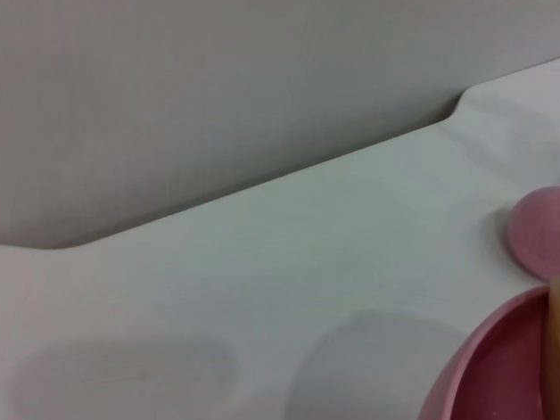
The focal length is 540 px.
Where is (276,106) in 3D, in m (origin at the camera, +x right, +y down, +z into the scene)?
(-0.002, -0.068, 0.355)

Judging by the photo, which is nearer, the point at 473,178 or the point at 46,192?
the point at 46,192

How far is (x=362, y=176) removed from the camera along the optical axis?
1.281ft

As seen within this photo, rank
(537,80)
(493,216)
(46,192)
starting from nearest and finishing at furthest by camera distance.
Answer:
(46,192) < (493,216) < (537,80)

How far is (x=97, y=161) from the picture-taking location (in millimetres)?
305

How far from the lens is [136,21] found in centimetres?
25.4

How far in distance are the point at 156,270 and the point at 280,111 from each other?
132 mm

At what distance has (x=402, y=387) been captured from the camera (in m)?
0.294

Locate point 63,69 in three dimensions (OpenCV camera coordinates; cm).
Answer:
(-9.9, -6.5, 25.2)

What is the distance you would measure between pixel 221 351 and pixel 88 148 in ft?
0.429

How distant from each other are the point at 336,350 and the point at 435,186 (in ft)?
0.513

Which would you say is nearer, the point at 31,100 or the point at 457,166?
the point at 31,100

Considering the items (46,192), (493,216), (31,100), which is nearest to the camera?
(31,100)

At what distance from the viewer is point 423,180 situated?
398 mm

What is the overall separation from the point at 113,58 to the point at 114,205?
0.108m

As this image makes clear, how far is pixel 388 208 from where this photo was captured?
1.230 feet

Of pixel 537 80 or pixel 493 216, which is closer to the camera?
pixel 493 216

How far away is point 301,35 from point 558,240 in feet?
0.652

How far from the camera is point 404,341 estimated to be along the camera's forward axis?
1.021ft

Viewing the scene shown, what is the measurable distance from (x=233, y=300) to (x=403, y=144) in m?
0.193

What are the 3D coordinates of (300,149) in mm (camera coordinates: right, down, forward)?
(16, -46, 408)

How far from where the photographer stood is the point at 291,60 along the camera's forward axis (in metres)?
0.330

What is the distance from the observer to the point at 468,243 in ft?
1.201
